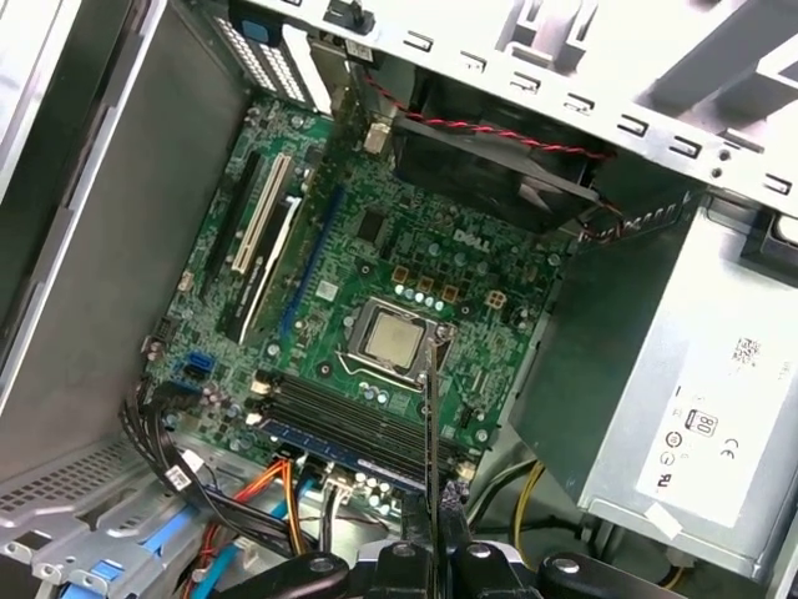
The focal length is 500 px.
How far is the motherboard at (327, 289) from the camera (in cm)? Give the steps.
Physical size ≈ 24.3 cm
Edge pixels: (199, 232), (518, 375)
Apparent size = √((518 - 199)² + (375 - 232)²) = 350 px
Distance = focal length · physical size / apparent size = 500 · 24.3 / 350 = 34.7 cm
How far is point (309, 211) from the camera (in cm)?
28.9
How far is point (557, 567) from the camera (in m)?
0.109
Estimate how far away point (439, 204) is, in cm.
34.3
